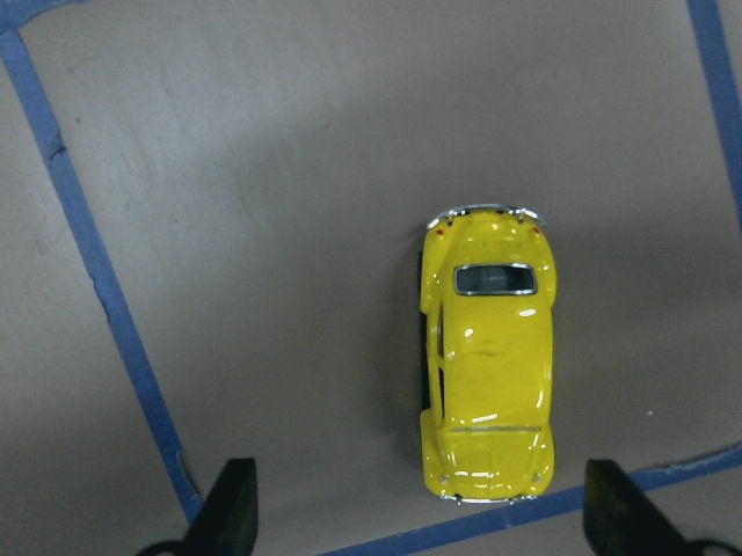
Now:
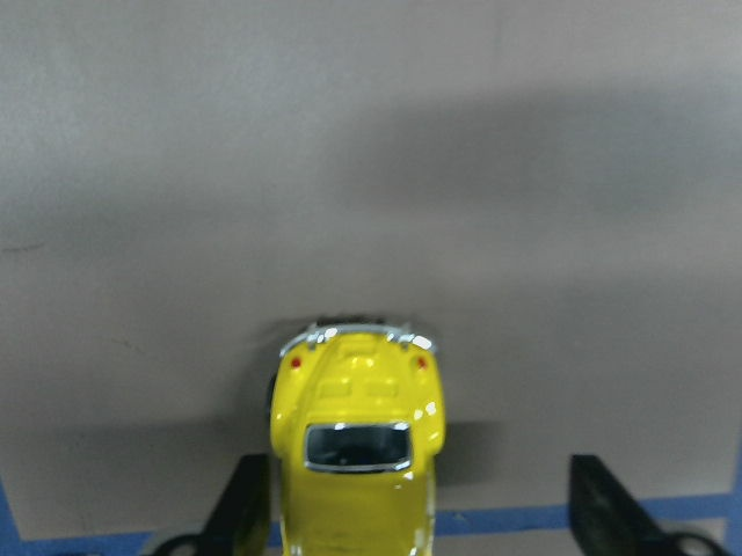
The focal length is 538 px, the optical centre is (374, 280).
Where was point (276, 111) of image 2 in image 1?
out of view
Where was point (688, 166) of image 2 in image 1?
out of view
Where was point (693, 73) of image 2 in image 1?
out of view
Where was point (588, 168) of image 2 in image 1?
out of view
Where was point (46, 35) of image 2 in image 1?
out of view
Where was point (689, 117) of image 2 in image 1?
out of view
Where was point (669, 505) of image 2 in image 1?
out of view
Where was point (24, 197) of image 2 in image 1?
out of view
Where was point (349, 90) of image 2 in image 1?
out of view
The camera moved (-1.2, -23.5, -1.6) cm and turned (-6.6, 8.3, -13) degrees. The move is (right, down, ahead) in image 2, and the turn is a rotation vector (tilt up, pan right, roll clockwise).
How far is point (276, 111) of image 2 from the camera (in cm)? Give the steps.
In image 1: out of view, so can't triangulate
Depth ≈ 14.4 cm
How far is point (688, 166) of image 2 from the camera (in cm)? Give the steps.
In image 1: out of view, so can't triangulate
Depth ≈ 15.4 cm
